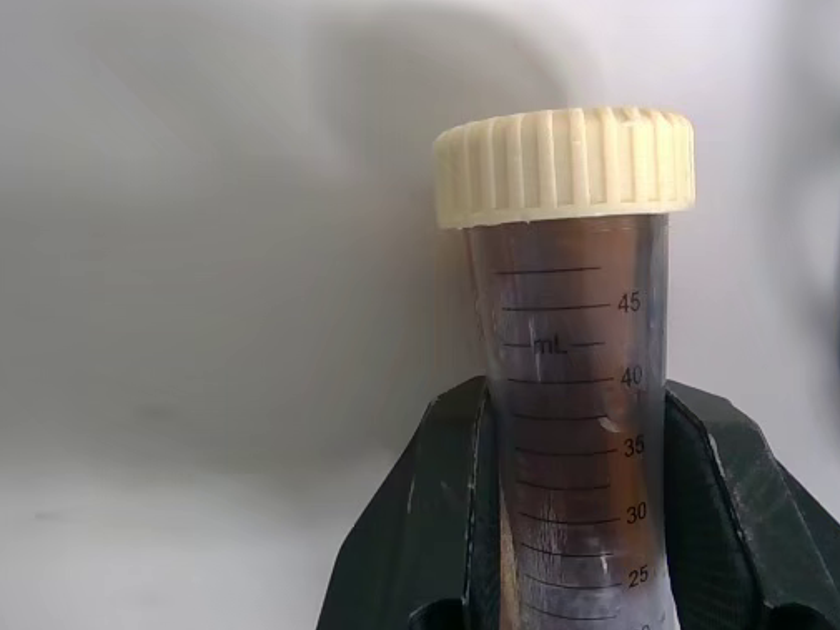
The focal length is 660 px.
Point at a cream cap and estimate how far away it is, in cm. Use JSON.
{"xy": [574, 162], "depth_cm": 7.3}
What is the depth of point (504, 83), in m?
0.099
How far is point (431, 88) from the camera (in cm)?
9.5
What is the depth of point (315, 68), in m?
0.090
